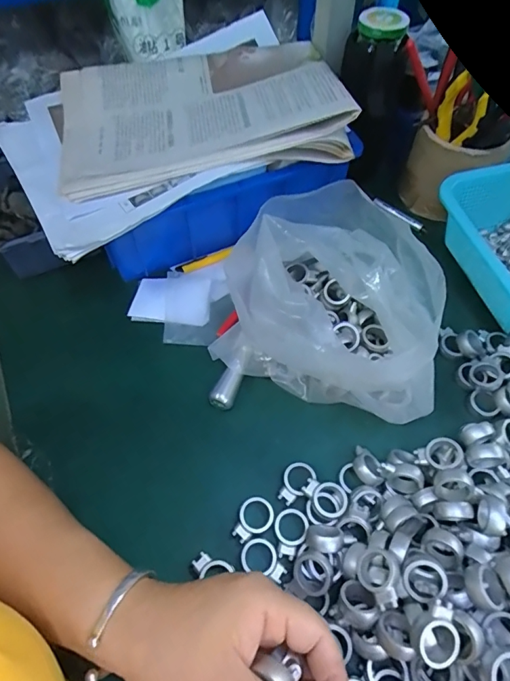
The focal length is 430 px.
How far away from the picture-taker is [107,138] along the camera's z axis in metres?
0.418

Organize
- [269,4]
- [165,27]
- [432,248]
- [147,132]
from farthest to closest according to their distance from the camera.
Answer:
[269,4], [165,27], [432,248], [147,132]

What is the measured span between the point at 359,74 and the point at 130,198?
262mm

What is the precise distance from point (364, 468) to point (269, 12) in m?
1.741

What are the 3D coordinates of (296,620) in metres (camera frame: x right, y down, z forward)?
(0.021, 0.141, 0.214)

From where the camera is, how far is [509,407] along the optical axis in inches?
14.16

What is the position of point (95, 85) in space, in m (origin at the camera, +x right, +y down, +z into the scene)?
(-0.164, -0.262, 0.438)

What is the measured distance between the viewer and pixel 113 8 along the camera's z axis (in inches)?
44.01

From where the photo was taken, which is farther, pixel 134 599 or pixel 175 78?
pixel 175 78

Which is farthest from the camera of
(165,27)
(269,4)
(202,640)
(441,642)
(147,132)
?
(269,4)

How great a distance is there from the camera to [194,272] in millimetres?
449

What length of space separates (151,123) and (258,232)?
18.5cm

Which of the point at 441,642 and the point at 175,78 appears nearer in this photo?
the point at 441,642

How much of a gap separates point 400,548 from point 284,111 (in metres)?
0.370

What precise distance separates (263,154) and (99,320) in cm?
22.4

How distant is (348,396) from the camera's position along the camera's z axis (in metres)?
0.373

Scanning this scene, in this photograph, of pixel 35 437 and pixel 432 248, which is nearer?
pixel 35 437

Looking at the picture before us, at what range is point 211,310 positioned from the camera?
0.427 metres

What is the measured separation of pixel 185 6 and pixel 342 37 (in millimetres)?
1054

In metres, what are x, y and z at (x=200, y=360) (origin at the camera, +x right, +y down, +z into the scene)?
(-0.050, 0.019, 0.396)

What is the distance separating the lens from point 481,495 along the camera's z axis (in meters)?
0.298

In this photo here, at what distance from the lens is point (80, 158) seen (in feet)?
1.322

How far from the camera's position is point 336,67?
45.5 centimetres
